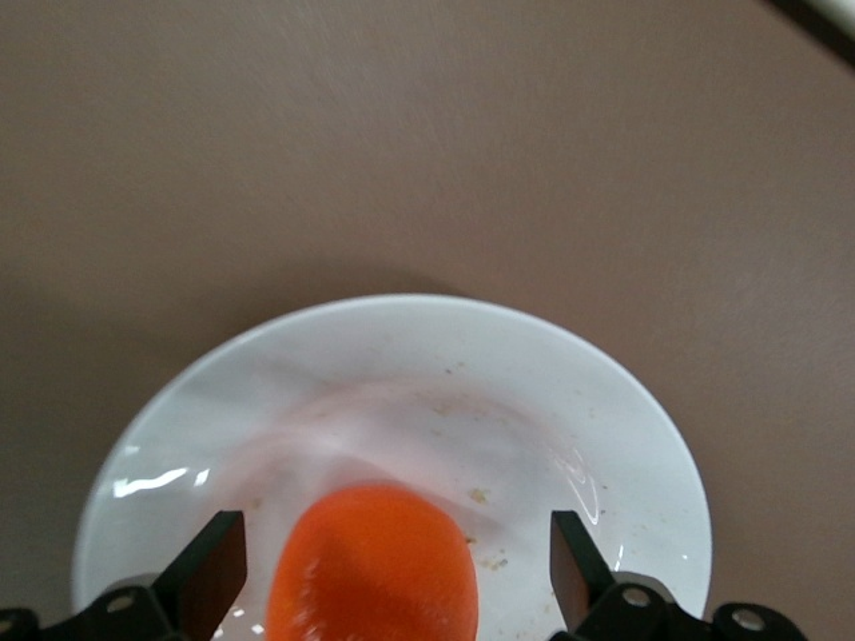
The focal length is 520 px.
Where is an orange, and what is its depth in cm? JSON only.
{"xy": [374, 568], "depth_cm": 16.6}
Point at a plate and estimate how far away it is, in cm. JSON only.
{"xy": [401, 361], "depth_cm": 18.1}
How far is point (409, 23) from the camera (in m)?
0.171
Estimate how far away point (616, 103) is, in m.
0.181
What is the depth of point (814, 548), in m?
0.234
